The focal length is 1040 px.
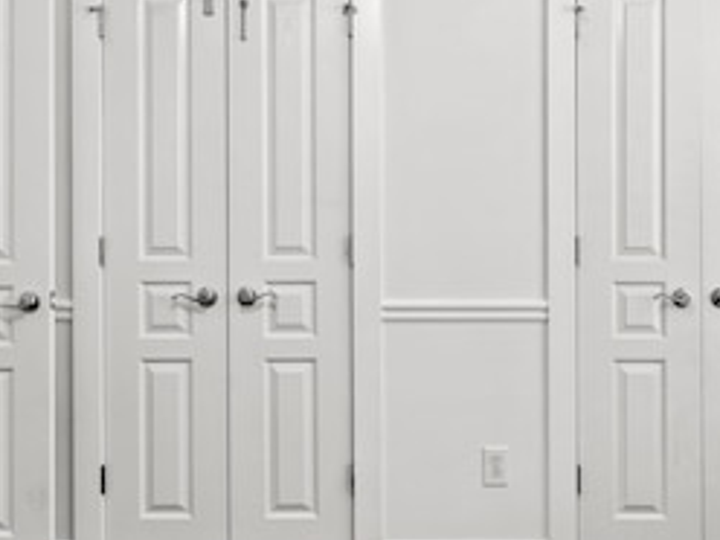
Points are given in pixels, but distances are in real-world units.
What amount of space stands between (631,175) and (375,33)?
0.99 metres

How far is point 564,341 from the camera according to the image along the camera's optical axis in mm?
3513

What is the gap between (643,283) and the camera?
11.5 feet

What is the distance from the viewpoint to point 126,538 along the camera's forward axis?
141 inches

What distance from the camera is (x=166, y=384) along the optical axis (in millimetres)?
3564

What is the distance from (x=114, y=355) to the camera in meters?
3.57

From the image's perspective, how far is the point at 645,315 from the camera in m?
3.51

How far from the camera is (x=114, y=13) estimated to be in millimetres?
3524

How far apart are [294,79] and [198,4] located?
0.41m

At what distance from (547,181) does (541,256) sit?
0.26 meters

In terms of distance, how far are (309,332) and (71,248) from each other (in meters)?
0.86

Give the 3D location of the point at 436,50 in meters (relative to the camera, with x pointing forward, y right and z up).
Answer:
(3.50, 0.26, 0.75)

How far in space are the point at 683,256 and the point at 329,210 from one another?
1.21 meters

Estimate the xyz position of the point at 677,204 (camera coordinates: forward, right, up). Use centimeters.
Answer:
(348, 108, 22)

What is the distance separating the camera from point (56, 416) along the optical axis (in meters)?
3.58

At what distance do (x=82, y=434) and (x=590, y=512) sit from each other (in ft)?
5.70

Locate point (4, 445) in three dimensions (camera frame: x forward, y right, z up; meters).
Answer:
(3.49, -1.17, -0.57)

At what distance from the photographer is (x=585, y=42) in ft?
11.4
